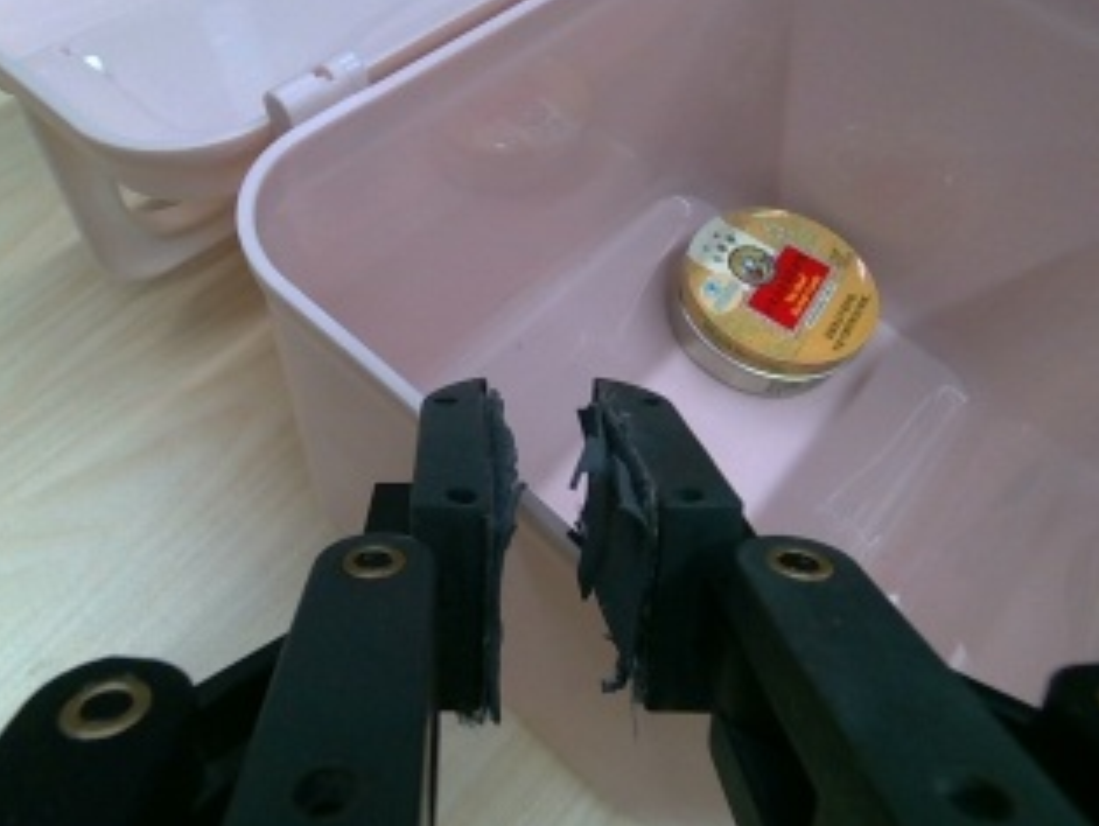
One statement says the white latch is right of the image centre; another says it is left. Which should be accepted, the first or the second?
The second
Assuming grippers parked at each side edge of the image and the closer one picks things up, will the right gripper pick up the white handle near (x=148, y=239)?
No
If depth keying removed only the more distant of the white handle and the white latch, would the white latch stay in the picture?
Yes
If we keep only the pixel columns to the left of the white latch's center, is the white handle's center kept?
Yes
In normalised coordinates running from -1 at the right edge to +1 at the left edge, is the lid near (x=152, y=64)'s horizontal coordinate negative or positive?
Positive
